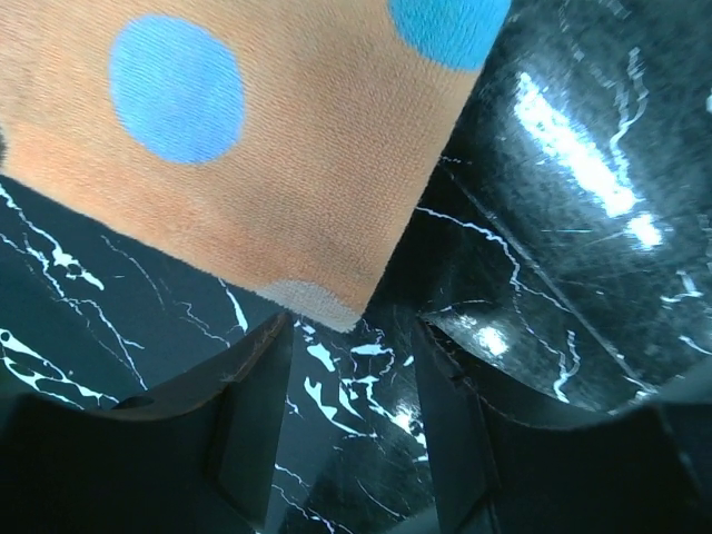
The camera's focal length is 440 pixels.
Query: What is the Euclidean distance from the gripper fingertips to the towel at x=260, y=139? Measure in centimetres. Return JSON.
Result: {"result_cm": 6.8}
